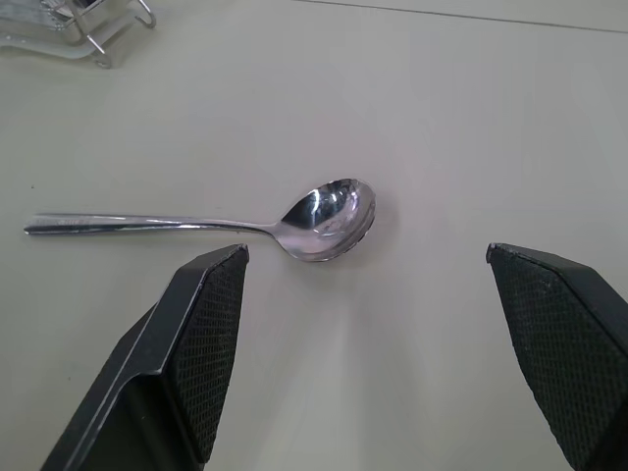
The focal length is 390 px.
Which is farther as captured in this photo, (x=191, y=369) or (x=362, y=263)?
(x=362, y=263)

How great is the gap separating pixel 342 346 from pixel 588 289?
0.094 meters

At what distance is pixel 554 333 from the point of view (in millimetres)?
72

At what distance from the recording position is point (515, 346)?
0.088 meters

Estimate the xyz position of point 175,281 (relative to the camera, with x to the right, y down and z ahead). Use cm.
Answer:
(-2.5, 0.9, 7.2)

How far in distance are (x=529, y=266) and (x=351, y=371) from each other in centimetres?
8.1

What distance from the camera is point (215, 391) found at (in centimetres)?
7.3

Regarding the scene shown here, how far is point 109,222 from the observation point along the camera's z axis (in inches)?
7.43

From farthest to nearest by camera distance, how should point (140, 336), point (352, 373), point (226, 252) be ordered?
point (352, 373) > point (226, 252) > point (140, 336)

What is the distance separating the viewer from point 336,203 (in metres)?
0.172

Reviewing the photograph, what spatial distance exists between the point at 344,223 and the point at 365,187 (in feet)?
0.065

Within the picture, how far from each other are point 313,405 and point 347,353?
0.90 inches

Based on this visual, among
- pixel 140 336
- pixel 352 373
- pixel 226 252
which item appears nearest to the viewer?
pixel 140 336

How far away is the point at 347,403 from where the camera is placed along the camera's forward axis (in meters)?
0.136

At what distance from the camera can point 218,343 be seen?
75 millimetres

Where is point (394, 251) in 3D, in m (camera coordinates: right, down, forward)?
(0.037, 0.007, 0.169)

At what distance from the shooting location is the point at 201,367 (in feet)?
0.219

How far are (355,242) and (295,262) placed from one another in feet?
0.090

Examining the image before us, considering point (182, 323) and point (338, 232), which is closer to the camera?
point (182, 323)

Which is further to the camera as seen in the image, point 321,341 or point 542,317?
point 321,341

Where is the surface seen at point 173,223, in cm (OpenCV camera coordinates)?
(-6.5, -0.5, 18.4)

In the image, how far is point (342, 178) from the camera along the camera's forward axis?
0.644 feet
